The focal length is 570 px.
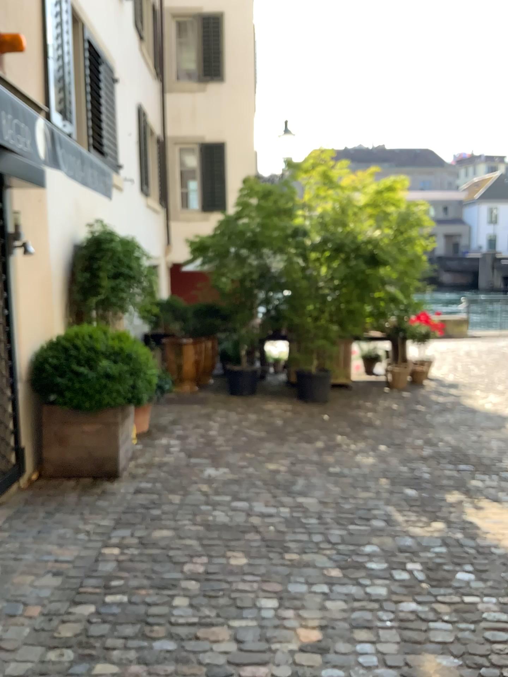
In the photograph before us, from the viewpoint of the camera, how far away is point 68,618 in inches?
95.7

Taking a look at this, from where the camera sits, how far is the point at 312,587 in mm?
2756

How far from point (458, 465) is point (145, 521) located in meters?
2.72

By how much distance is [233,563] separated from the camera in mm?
2975

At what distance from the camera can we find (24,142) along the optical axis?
2.26 meters

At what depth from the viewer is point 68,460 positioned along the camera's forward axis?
169 inches

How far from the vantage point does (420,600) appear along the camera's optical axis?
105 inches

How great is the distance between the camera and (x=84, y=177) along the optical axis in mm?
3146

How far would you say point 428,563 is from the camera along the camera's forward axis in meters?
3.04

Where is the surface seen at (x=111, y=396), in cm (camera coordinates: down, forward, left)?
(45, 423, 107)

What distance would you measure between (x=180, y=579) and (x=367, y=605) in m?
0.90

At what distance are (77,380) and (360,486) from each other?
7.29ft

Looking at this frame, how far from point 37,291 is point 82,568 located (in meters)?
2.21

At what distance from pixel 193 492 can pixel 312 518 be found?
0.90m

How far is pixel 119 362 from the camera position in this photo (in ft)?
14.2

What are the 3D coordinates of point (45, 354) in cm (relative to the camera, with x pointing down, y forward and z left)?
(13, 423, 155)

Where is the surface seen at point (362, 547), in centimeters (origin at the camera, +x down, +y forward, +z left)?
(118, 321, -60)

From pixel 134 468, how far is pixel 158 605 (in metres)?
2.06
